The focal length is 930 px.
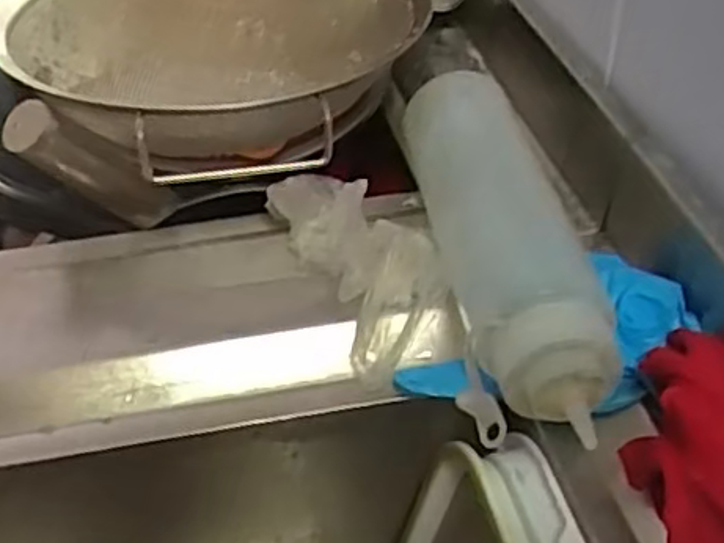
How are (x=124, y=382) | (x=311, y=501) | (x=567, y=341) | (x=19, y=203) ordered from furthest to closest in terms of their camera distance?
(x=19, y=203) → (x=311, y=501) → (x=124, y=382) → (x=567, y=341)

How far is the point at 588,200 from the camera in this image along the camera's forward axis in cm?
57.4

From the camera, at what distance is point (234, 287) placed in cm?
52.0

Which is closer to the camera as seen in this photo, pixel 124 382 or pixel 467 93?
pixel 124 382

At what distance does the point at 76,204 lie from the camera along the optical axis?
62.5cm

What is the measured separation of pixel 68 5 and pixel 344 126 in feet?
0.72

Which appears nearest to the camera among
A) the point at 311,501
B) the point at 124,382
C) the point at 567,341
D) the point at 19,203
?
the point at 567,341

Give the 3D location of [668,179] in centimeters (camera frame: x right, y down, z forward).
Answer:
(16.2, -4.9, 50.0)

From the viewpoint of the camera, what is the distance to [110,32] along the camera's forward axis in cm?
66.2

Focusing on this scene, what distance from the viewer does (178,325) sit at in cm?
50.2

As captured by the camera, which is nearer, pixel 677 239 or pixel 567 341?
pixel 567 341

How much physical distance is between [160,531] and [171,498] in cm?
3.1

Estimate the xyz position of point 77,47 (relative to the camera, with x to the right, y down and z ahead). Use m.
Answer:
(-0.195, -0.153, 0.628)

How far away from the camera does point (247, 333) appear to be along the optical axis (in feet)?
1.63

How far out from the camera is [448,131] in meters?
0.53

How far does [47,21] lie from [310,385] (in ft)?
1.09

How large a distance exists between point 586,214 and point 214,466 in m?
0.27

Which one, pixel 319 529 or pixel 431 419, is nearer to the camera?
pixel 431 419

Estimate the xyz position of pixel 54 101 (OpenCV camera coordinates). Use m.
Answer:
(-0.173, -0.096, 0.514)

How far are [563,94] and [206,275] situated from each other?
28.7cm

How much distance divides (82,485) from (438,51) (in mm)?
420

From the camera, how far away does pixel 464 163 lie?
0.52m

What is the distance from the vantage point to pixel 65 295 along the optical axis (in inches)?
20.38
